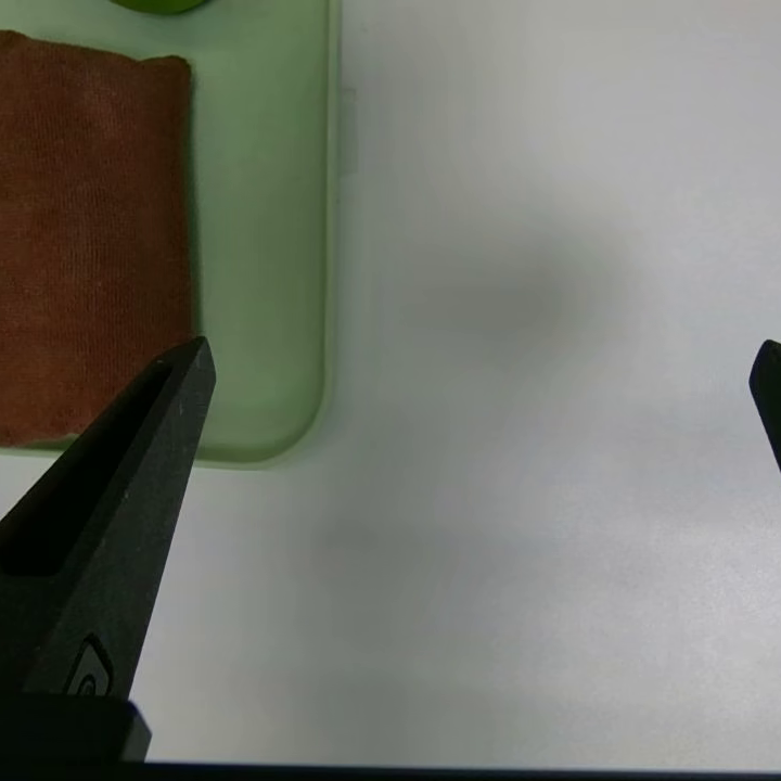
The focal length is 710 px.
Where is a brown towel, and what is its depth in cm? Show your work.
Location: (59, 115)
Edge pixels: (61, 45), (66, 434)
Size in the image = √((66 - 61)² + (434 - 45)²) = 389 px
True size ≈ 13.1 cm
Depth = focal length · true size / size in the image = 710 · 13.1 / 389 = 23.9 cm
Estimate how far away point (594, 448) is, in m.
0.253
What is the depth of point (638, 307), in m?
0.249
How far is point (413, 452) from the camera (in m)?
0.263
